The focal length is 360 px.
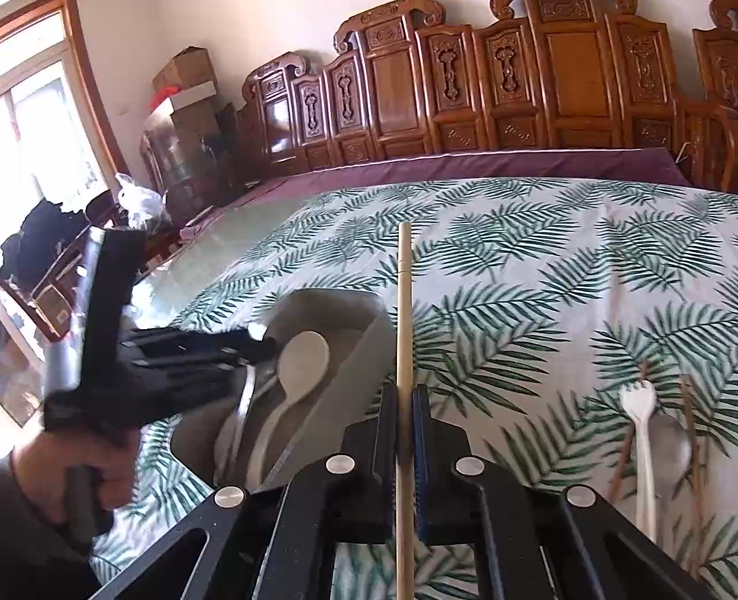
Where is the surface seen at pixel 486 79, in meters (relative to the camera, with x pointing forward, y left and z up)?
(1.030, -0.392, 0.781)

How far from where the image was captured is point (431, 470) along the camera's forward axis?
0.253 ft

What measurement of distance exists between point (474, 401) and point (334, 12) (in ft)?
5.502

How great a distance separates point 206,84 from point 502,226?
2.054 m

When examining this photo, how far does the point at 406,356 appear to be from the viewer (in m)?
0.128

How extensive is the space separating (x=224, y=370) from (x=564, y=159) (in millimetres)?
1040

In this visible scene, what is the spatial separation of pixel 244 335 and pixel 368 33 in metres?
1.444

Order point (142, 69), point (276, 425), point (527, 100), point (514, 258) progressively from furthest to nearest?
point (142, 69), point (527, 100), point (514, 258), point (276, 425)

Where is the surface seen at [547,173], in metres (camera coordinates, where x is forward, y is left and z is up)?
(0.822, -0.468, 0.343)

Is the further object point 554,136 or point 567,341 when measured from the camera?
point 554,136

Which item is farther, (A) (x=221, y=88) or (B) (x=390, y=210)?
(A) (x=221, y=88)

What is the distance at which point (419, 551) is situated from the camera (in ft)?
0.574

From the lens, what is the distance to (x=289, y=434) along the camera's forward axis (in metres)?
0.281

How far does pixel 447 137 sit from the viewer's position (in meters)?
1.213

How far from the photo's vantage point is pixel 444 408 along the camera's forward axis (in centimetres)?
25.8

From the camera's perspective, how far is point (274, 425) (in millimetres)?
291

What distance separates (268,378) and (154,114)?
6.898 feet

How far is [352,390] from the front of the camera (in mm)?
259

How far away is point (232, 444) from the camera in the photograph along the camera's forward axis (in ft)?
0.888

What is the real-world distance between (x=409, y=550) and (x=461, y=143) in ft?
4.332

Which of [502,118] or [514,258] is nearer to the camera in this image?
[514,258]

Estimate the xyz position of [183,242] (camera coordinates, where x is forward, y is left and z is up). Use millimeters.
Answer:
(1639, 962, 297)

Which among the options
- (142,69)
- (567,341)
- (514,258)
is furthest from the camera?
(142,69)
